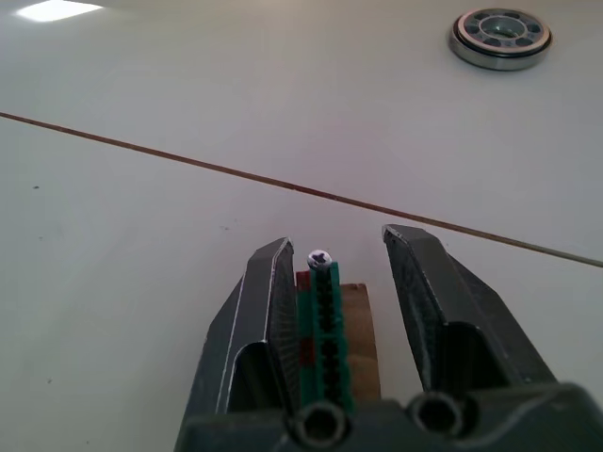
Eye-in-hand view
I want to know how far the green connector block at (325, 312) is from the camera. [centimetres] 10 centimetres.
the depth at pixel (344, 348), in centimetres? 9 centimetres.
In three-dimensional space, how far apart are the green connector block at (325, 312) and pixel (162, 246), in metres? 0.07 metres.
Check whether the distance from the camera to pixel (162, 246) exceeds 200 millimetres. No.
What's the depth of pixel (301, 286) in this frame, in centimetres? 11 centimetres.
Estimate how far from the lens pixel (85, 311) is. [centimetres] 12 centimetres.
